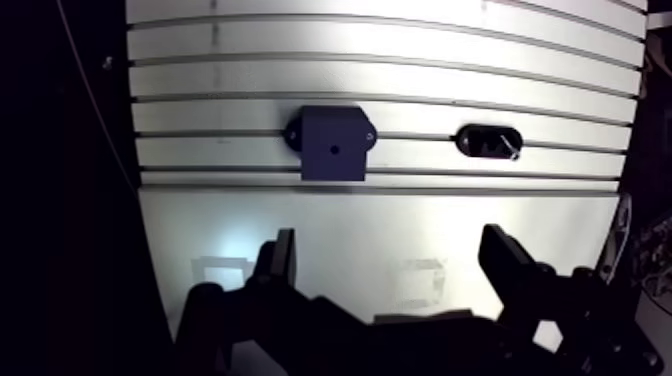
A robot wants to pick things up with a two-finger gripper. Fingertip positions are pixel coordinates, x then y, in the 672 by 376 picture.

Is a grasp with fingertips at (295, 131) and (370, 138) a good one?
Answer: Yes

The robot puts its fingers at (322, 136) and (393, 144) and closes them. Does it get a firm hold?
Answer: No

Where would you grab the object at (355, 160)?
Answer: [[295, 142], [370, 142]]

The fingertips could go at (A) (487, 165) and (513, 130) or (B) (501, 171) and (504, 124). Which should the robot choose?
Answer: B

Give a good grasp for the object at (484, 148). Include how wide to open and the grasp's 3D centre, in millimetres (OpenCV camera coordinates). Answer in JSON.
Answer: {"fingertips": [[500, 126], [500, 169]], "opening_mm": 61, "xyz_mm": [245, -60, 482]}

